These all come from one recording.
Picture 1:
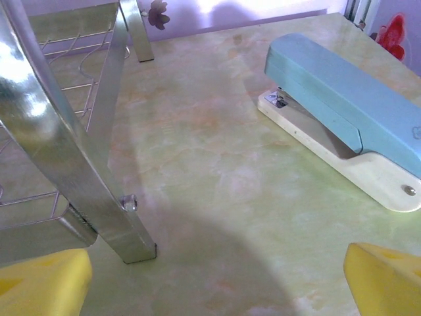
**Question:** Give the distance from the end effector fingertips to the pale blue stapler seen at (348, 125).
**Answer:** 5.0 in

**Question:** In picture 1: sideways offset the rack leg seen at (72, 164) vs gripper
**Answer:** 2.1 in left

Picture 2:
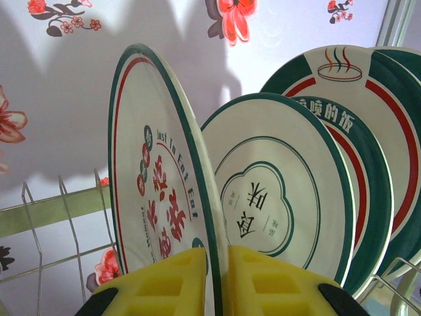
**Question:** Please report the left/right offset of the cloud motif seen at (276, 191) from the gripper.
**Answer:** 1.7 in right

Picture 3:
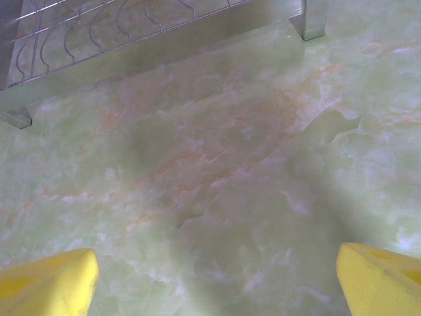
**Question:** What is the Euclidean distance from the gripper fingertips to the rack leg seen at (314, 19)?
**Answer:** 9.4 in

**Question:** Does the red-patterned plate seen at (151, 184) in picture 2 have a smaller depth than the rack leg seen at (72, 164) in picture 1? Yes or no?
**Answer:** No

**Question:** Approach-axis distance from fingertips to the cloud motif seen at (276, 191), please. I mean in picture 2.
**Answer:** 3.5 in

